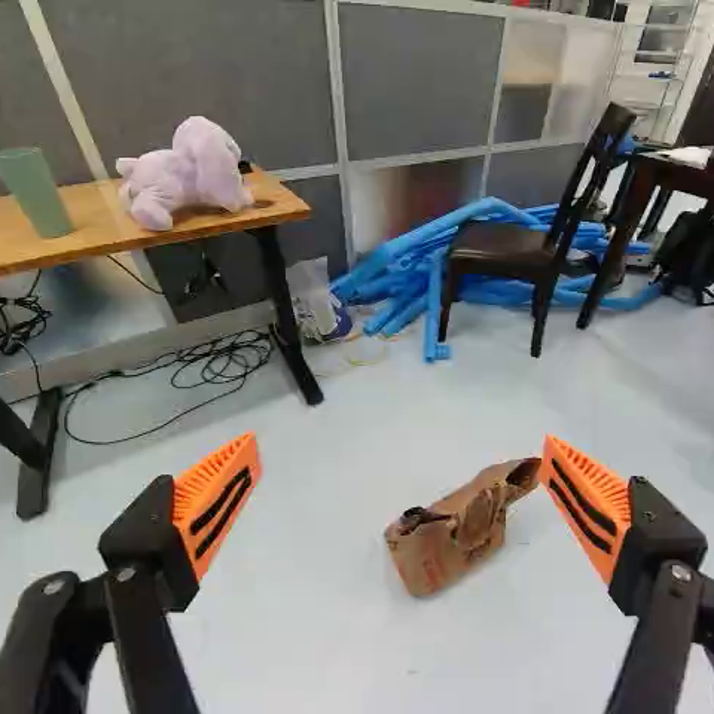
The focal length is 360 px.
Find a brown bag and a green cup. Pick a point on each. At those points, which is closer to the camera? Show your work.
Brown bag: pixel (438, 542), depth: about 77.8 cm
Green cup: pixel (21, 167), depth: about 68.8 cm
Compare the depths: 68.8 < 77.8
Answer: green cup
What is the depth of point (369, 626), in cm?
83.5
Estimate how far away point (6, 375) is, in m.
1.29
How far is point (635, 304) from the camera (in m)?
1.91
